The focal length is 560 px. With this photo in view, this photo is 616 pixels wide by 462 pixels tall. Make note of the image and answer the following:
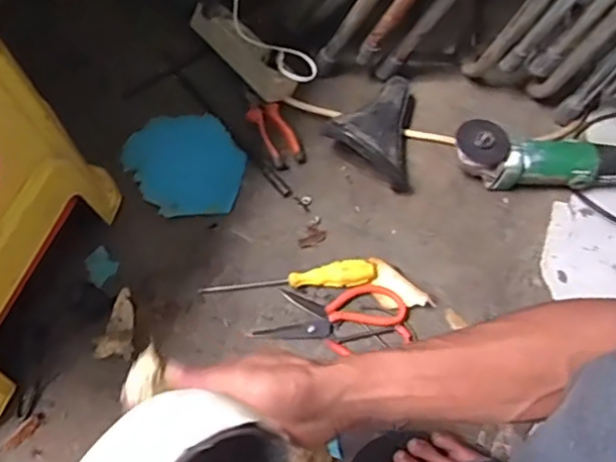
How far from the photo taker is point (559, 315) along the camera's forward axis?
43.4cm

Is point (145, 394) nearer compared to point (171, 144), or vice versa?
point (145, 394)

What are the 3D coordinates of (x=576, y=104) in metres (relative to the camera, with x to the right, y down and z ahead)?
(0.397, -0.188, 0.865)

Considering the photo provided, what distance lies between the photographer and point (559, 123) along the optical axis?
91.1 centimetres

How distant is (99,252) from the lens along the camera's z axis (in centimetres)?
70.9

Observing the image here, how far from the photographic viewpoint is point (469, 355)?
1.383 ft

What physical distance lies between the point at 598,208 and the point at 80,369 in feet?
2.363

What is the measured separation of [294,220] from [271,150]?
0.353 ft

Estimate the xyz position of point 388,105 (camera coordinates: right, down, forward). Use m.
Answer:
(0.115, -0.180, 0.817)

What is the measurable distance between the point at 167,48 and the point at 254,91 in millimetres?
169

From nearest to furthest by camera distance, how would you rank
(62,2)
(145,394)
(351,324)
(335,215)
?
(145,394) < (351,324) < (335,215) < (62,2)

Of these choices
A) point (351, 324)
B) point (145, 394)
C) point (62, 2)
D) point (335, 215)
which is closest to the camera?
point (145, 394)

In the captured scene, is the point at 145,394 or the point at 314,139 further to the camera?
the point at 314,139

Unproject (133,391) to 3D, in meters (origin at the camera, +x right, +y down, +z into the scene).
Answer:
(-0.130, 0.120, 0.413)

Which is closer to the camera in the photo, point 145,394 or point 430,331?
point 145,394

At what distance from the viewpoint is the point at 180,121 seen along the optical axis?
80.6 cm

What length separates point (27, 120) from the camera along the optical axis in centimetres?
54.0

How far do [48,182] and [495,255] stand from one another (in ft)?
1.902

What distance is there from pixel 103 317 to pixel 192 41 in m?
0.451

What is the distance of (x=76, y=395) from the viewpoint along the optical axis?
2.132ft

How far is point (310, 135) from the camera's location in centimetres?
82.8

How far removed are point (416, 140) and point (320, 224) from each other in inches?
8.12

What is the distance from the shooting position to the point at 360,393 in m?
0.417
